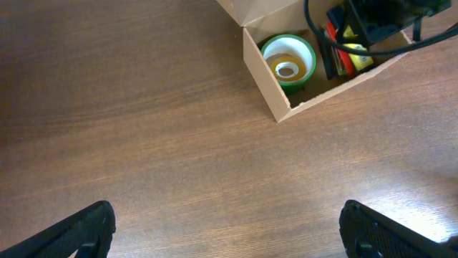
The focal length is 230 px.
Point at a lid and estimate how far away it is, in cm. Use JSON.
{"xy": [245, 10], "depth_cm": 34.1}
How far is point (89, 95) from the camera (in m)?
0.44
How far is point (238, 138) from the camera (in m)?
0.41
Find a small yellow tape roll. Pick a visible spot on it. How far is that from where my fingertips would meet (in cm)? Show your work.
Where the fingertips would meet: at (227, 211), depth ≈ 9.5 cm
Small yellow tape roll: at (280, 63), depth ≈ 40.8 cm
Ahead = object depth - fingertip depth = 40.8 - 9.5 = 31.3 cm
Right of the fingertips ≈ 9.1 cm
Down from the fingertips ≈ -15.0 cm
Distance = sqrt(ahead^2 + right^2 + down^2) = sqrt(31.3^2 + 9.1^2 + (-15.0)^2) = 35.9 cm
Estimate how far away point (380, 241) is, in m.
0.07
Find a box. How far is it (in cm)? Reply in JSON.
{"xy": [268, 18], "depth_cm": 36.6}
